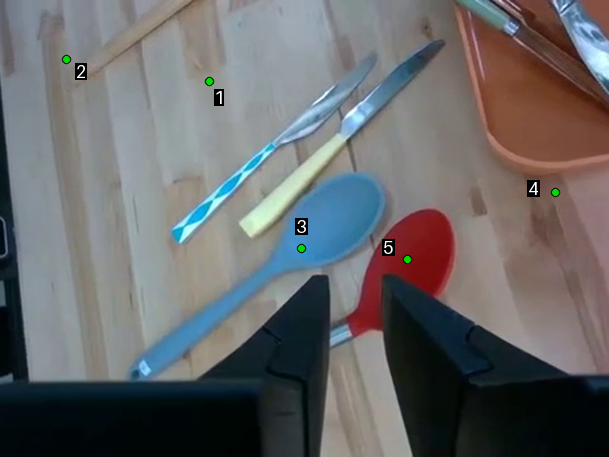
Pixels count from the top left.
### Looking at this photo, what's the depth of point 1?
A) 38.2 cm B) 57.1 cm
A)

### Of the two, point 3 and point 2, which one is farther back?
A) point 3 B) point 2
B)

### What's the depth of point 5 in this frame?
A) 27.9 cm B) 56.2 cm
A)

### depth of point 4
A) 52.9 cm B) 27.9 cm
B)

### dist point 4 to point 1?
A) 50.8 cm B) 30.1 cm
B)

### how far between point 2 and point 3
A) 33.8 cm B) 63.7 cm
A)

